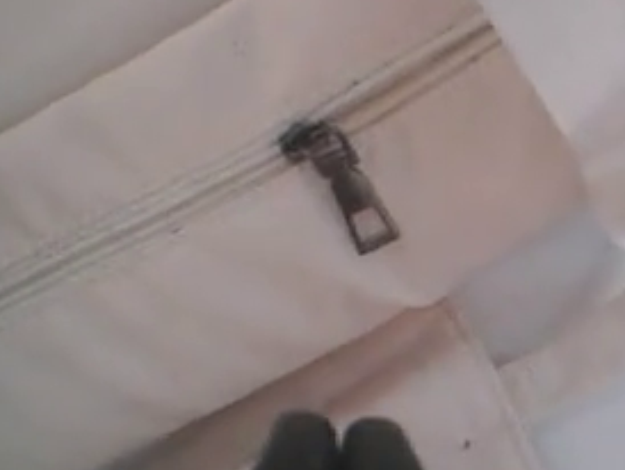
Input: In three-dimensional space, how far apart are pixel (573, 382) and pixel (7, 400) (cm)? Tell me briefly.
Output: The straight-line distance between pixel (573, 382) and pixel (7, 400) is 14.4 centimetres.
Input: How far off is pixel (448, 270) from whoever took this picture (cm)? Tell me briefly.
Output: In this image, the depth of pixel (448, 270) is roughly 27.8 centimetres.
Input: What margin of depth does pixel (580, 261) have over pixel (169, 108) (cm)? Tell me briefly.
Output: The additional distance from the camera to pixel (580, 261), beyond pixel (169, 108), is 4.4 centimetres.
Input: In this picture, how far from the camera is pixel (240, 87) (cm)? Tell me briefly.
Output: Measured from the camera, pixel (240, 87) is 26.0 centimetres away.
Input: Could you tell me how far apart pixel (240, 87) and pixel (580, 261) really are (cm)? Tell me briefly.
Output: In the real scene, pixel (240, 87) and pixel (580, 261) are separated by 10.8 centimetres, point to point.
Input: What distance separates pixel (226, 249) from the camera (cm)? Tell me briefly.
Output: Pixel (226, 249) is at a depth of 26.7 centimetres.
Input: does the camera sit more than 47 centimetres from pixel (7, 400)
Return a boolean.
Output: False
